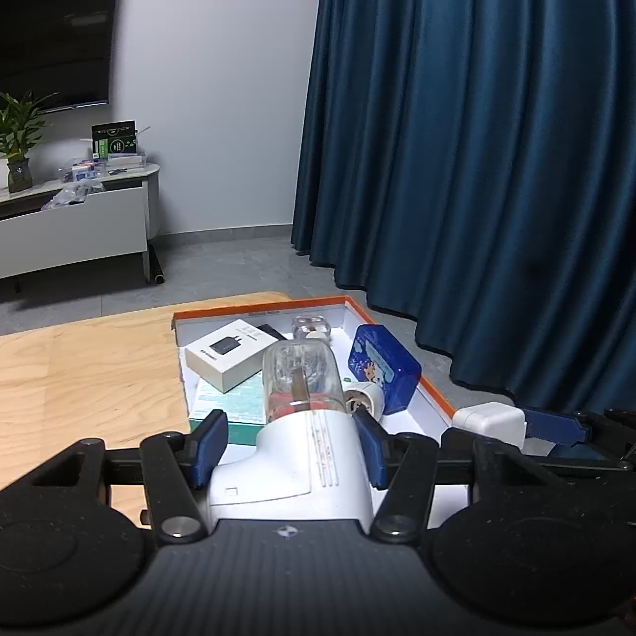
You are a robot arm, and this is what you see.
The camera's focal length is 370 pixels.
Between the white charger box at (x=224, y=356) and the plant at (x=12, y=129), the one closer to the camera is the white charger box.
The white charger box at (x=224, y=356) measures 7 cm across.
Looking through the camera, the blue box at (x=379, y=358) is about 34 cm away.
